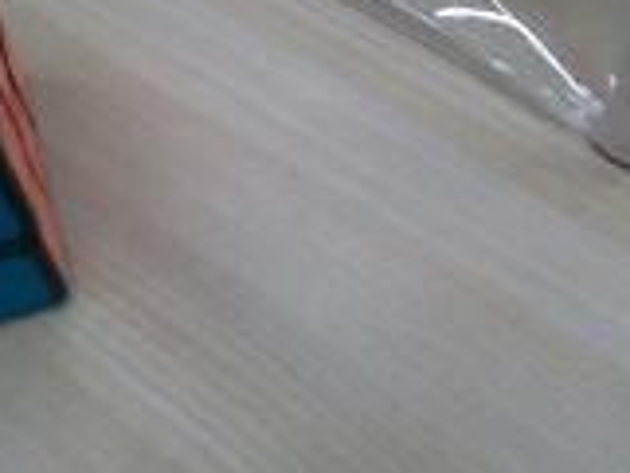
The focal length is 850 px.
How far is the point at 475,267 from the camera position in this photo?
0.483ft

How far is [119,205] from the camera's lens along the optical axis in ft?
0.508

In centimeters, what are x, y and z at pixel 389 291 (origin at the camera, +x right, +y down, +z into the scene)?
(1.3, 0.9, 14.5)

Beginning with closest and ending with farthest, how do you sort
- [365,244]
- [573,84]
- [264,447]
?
[264,447] < [365,244] < [573,84]

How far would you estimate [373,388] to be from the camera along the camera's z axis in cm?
13.5

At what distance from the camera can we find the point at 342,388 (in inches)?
5.31

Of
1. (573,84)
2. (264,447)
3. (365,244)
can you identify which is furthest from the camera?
(573,84)

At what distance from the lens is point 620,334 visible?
14.0cm

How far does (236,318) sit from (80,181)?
0.137 feet

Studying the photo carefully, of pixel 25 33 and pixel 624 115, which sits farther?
pixel 25 33

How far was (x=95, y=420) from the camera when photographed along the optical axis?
132mm

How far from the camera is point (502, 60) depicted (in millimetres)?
174

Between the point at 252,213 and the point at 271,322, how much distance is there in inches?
0.89

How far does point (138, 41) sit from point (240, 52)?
21mm

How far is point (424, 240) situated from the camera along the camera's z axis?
150mm

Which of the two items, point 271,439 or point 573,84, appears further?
point 573,84

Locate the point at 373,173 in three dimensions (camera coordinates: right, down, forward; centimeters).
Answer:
(1.1, -1.1, 15.8)

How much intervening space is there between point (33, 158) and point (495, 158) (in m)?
0.083

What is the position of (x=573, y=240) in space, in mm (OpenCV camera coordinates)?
(45, 1, 150)

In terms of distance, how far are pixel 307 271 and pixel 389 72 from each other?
49 mm

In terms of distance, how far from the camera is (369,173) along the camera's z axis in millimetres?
158

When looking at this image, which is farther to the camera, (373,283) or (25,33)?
(25,33)
